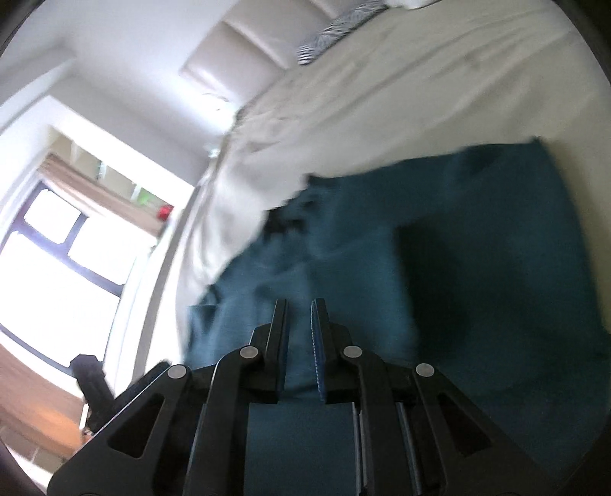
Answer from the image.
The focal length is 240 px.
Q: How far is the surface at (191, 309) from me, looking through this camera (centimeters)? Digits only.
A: 42.1
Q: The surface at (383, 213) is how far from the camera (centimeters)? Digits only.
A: 19.5
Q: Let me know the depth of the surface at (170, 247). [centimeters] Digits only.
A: 150.7
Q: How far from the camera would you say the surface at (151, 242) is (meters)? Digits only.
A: 2.177
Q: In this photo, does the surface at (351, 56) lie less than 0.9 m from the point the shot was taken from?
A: yes
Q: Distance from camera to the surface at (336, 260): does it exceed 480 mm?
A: no
